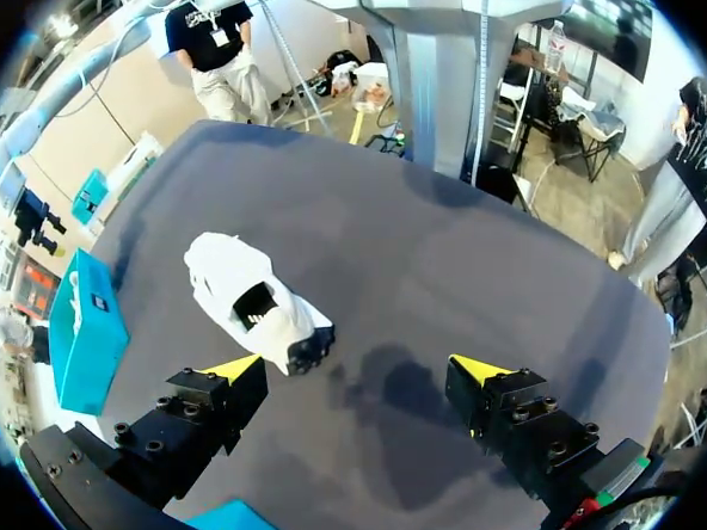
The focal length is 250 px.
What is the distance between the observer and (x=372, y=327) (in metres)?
0.322

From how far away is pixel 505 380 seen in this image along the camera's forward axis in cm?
7.2

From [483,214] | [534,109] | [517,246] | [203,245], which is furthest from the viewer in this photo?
[534,109]

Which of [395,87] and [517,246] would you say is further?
[395,87]

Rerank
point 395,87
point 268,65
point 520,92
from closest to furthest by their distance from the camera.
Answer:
1. point 395,87
2. point 520,92
3. point 268,65

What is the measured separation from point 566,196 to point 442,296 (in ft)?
5.379

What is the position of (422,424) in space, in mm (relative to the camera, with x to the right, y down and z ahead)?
(82, 193, 254)

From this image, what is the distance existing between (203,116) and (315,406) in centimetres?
236.7

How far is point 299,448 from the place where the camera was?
10.31 inches

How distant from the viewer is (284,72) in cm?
188.9

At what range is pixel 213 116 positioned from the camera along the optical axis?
48.88 inches

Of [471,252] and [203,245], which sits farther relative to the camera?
[471,252]

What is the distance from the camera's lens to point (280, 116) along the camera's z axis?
209.6 centimetres

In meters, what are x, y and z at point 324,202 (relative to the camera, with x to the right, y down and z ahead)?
(-0.051, -0.110, 0.431)

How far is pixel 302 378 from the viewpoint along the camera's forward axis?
12.01 inches

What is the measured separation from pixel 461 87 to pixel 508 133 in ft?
4.691

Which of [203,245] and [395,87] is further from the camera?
[395,87]

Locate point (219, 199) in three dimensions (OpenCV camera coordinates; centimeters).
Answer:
(-30.2, -14.5, 49.8)

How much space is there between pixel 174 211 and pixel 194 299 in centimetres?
29.4

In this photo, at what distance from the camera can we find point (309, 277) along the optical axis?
1.215 feet

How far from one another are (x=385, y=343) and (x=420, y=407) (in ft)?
0.315

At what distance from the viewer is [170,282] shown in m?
0.424

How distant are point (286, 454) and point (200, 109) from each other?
7.880ft
